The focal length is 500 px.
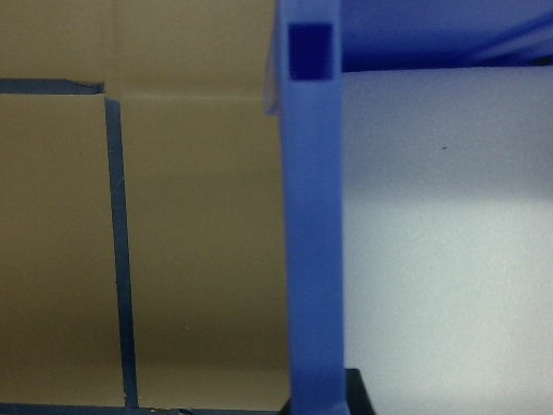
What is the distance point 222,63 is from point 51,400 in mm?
279

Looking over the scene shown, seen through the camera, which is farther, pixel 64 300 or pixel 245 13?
pixel 64 300

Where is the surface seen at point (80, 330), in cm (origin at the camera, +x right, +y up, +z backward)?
(-14.3, -9.0, -36.6)

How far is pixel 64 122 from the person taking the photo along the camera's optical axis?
34.2 centimetres

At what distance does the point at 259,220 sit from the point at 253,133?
0.195 feet

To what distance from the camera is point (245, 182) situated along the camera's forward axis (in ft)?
1.117

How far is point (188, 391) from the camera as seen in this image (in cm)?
36.8

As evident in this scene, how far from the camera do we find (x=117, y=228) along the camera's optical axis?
1.153ft

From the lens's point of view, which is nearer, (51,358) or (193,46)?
(193,46)

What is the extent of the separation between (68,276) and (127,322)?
0.173 ft

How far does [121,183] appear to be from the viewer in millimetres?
346

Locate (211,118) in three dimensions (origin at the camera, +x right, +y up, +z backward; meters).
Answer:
(-0.043, 0.059, -0.335)

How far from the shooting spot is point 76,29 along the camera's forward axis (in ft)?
1.088

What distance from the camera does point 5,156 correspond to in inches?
13.70

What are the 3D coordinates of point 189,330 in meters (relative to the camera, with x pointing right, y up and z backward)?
(-0.063, -0.089, -0.360)

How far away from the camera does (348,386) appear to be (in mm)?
142

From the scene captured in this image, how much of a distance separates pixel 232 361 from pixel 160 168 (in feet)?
0.487

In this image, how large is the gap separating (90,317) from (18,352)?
0.207ft

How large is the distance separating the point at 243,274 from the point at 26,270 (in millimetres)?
156

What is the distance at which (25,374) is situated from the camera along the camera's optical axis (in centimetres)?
37.4
